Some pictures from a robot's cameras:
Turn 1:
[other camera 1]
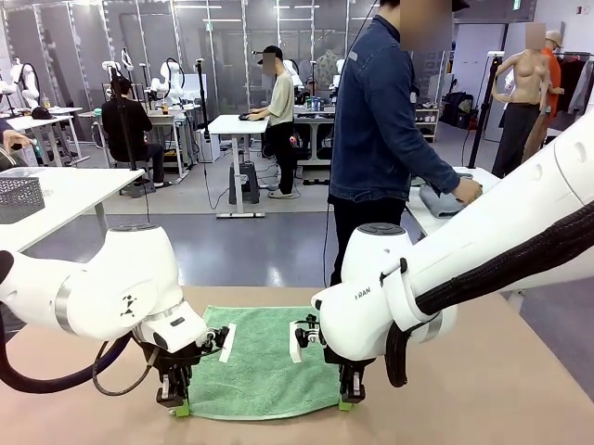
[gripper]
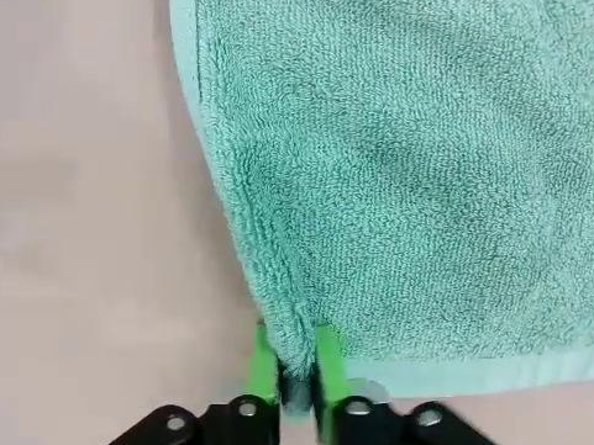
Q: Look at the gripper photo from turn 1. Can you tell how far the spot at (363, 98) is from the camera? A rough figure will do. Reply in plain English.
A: From the lens, the spot at (363, 98) is about 12 cm away.
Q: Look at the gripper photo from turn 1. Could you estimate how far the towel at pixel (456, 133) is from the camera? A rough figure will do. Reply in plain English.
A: The distance between the camera and the towel at pixel (456, 133) comes out to 13 cm.
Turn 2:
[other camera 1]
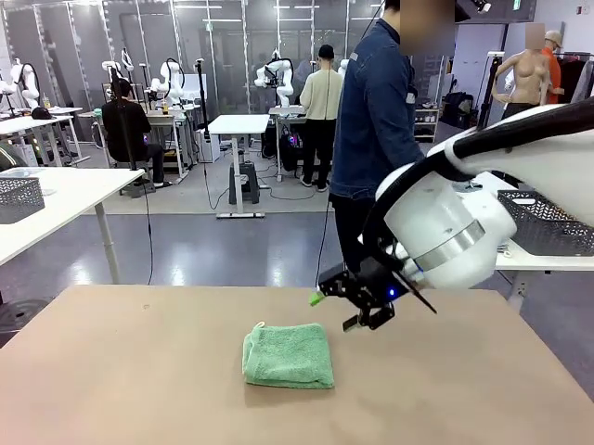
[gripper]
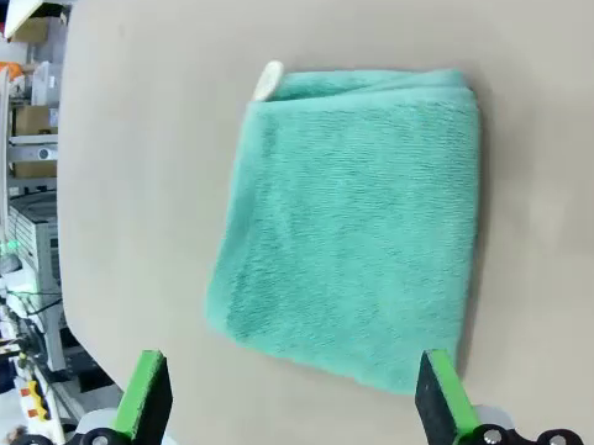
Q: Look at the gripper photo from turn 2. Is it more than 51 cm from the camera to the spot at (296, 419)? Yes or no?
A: No.
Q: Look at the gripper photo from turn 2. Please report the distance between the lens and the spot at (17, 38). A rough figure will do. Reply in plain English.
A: Along the camera's viewing axis, the spot at (17, 38) is 331 cm out.
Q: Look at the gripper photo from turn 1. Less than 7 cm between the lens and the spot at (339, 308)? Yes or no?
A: No.
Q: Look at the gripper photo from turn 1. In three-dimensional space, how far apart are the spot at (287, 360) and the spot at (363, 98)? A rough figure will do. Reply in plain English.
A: Measured point to point, the spot at (287, 360) and the spot at (363, 98) are 8 cm apart.
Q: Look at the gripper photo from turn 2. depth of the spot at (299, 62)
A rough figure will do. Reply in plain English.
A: The distance between the lens and the spot at (299, 62) is 30 cm.
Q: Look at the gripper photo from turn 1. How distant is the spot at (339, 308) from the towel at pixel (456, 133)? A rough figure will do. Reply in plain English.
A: Measured point to point, the towel at pixel (456, 133) and the spot at (339, 308) are 7 cm apart.
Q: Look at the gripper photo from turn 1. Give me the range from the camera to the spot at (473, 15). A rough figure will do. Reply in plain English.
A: The spot at (473, 15) has a depth from the camera of 12 cm.
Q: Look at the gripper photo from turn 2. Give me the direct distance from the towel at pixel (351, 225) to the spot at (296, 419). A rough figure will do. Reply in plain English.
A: The spot at (296, 419) lies at a distance from the towel at pixel (351, 225) of about 17 cm.
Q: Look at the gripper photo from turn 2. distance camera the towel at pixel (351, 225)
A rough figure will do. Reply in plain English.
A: The towel at pixel (351, 225) appears at a camera distance of 27 cm.
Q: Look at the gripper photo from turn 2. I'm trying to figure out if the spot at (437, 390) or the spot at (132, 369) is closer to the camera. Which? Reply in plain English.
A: Of the spot at (437, 390) and the spot at (132, 369), the camera is closer to the spot at (437, 390).
